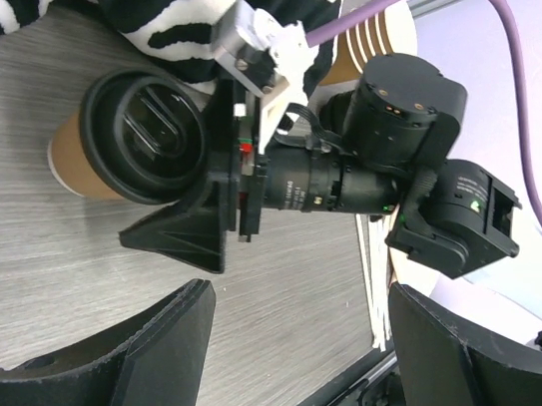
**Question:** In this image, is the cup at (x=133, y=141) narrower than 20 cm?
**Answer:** Yep.

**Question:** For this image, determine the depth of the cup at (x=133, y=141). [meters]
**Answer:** 0.243 m, roughly.

